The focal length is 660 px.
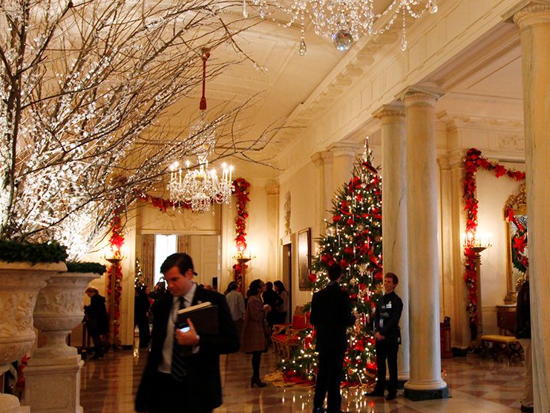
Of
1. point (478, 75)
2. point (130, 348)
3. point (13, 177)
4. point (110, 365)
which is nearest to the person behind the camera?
point (13, 177)

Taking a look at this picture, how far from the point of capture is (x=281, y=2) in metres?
8.39

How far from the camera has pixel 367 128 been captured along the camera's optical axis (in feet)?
34.6

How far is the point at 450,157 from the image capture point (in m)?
12.6

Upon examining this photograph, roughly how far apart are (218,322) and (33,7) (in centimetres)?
191

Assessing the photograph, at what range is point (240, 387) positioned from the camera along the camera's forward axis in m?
9.59

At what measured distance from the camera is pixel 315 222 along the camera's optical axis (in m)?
14.5

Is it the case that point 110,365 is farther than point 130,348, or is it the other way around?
point 130,348

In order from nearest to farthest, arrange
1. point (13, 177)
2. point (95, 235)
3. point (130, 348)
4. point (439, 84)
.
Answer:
point (13, 177) < point (95, 235) < point (439, 84) < point (130, 348)

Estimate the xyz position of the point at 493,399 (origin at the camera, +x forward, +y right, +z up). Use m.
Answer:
(7.67, 2.64, -2.35)

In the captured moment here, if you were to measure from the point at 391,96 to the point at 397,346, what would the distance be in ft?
11.0

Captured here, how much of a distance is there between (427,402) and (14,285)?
5.25 meters

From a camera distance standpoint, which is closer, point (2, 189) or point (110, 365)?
point (2, 189)

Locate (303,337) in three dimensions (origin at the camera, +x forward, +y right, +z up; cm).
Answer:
(991, 46, -193)

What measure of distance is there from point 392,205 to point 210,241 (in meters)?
9.30

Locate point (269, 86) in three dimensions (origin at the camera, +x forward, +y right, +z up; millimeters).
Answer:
(11721, -29, 2062)

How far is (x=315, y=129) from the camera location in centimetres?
1382

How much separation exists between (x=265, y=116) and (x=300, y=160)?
1.52 metres

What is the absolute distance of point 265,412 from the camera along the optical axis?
297 inches

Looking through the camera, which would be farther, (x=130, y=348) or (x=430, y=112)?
(x=130, y=348)

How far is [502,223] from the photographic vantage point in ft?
41.8

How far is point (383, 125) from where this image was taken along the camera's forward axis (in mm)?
9194

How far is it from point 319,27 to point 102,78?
1.97 metres
